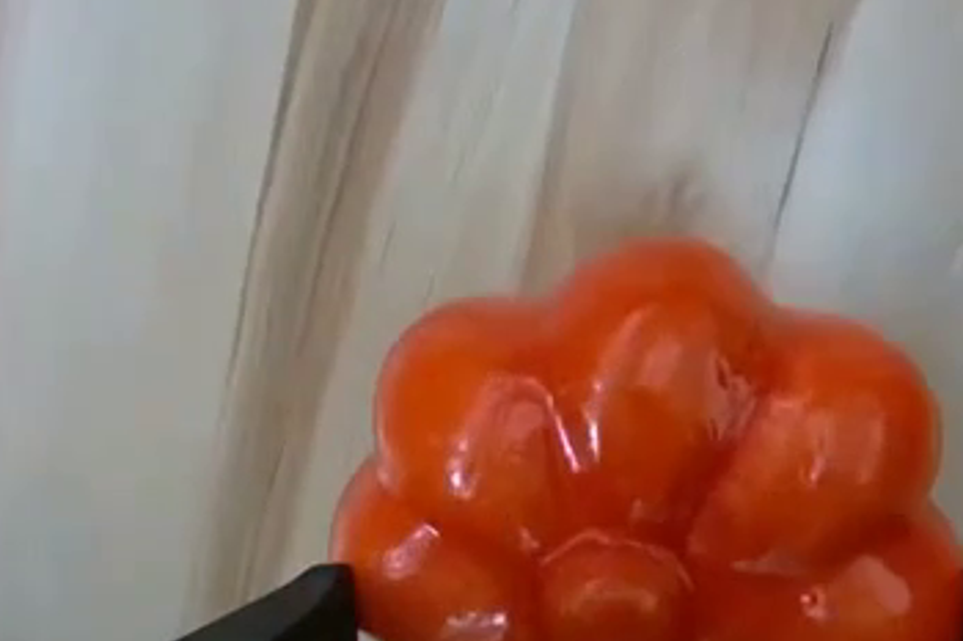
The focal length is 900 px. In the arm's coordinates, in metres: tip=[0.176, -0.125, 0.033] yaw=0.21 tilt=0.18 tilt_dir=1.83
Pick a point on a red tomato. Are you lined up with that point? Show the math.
Red tomato: pixel (645, 540)
Going straight down, the gripper lands at: (665, 605)
Error right in the picture ≈ -0.003 m
Error up in the picture ≈ 0.011 m
Picture right, in the arm's axes = (cos(yaw), sin(yaw)) = (cos(0.21), sin(0.21)) = (0.978, 0.208)
Picture up, in the arm's axes = (-sin(yaw), cos(yaw)) = (-0.208, 0.978)
Move = error right × picture right + error up × picture up = -0.003 × (0.978, 0.208) + 0.011 × (-0.208, 0.978) = (-0.005, 0.010) m
Goal = tip + move = (0.176, -0.125) + (-0.005, 0.010) = (0.171, -0.115) m
Distance to move = √((-0.005)² + 0.010²) = 0.011 m
Lined up (within 0.02 m)? 0.011 < 0.02, so yes
